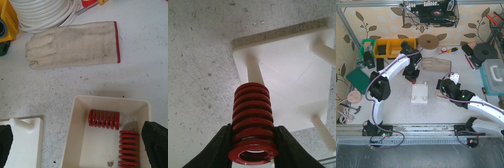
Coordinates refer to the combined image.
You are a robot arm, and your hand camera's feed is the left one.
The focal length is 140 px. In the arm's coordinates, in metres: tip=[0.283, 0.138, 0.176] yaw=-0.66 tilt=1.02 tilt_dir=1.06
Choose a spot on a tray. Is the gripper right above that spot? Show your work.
Tray: at (109, 99)
Spot straight below the gripper: (99, 150)
Offset right in the picture ≈ 0.027 m
Offset up in the picture ≈ 0.063 m
Picture right, in the arm's axes = (cos(yaw), sin(yaw)) = (cos(-0.66), sin(-0.66)) = (0.790, -0.613)
Picture up, in the arm's axes = (-sin(yaw), cos(yaw)) = (0.613, 0.790)
Move = offset right × picture right + offset up × picture up = 0.027 × (0.790, -0.613) + 0.063 × (0.613, 0.790) = (0.060, 0.033) m
Target = tip + move = (0.283, 0.138) + (0.060, 0.033) = (0.343, 0.171) m
Length of the move = √(0.060² + 0.033²) = 0.068 m
Lined up (within 0.02 m)? 0.068 ≥ 0.02, so no
